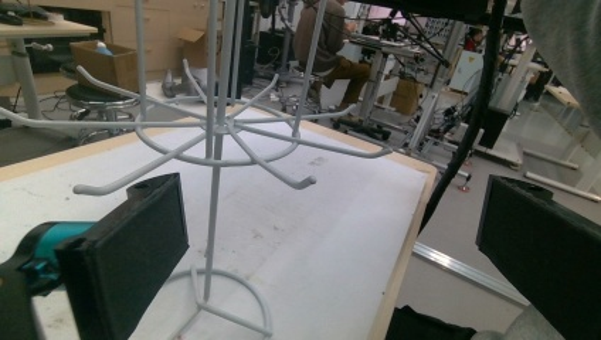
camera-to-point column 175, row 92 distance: 9 feet
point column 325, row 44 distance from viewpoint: 8 feet
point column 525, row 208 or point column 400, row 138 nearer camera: point column 525, row 208
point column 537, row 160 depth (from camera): 10 feet
